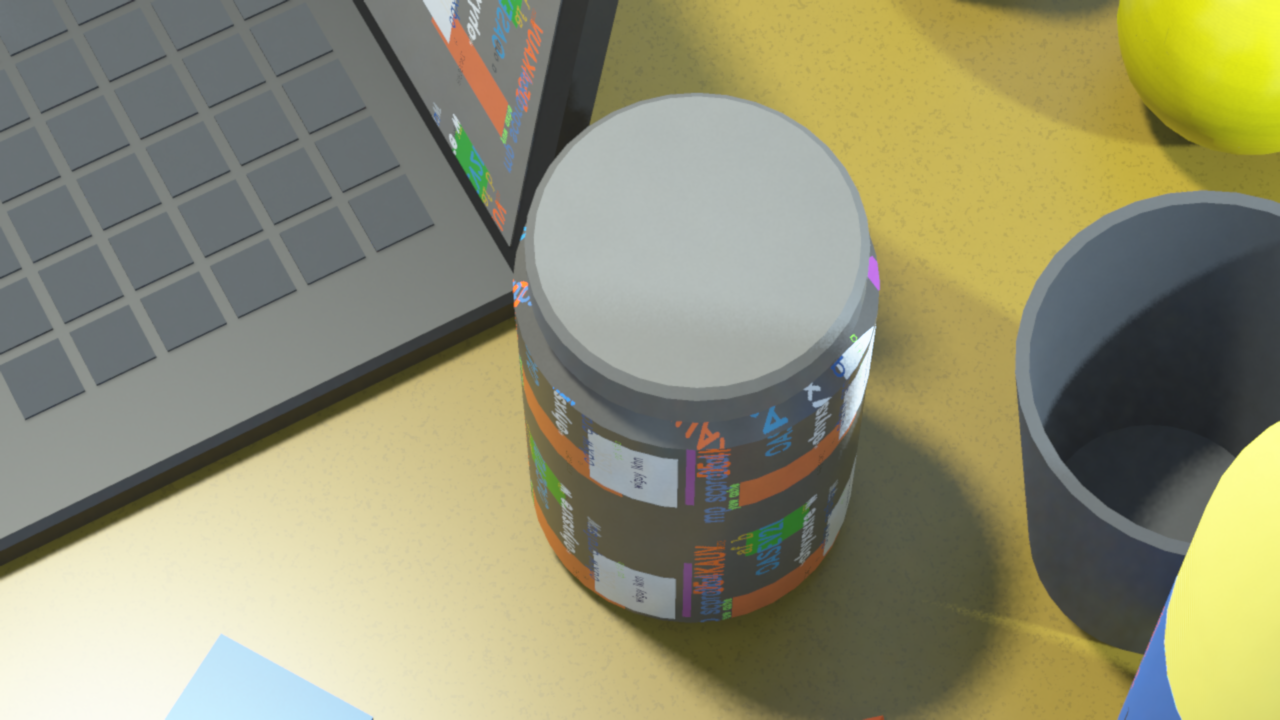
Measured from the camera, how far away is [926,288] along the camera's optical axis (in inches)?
31.20

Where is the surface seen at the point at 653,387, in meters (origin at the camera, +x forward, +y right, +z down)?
(0.641, 0.003, 0.006)

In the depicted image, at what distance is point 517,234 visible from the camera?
0.768 meters

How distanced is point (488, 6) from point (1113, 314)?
0.160 metres

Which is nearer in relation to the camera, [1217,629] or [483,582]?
[1217,629]

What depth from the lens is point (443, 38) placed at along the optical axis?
762 mm

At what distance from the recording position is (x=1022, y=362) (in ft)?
2.227

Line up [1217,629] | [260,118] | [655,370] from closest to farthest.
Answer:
1. [1217,629]
2. [655,370]
3. [260,118]

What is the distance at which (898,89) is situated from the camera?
0.817 metres

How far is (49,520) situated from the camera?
75.5cm

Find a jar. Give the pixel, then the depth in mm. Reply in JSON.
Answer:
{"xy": [694, 353], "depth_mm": 643}

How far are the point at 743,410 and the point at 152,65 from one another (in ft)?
0.760

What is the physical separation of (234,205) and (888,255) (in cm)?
16.4

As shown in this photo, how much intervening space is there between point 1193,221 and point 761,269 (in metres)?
0.110

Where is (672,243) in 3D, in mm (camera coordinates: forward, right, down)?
(653, 7, -24)

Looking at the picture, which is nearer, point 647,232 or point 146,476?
point 647,232

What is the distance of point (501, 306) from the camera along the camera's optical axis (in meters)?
0.779

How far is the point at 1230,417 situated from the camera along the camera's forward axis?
0.759m
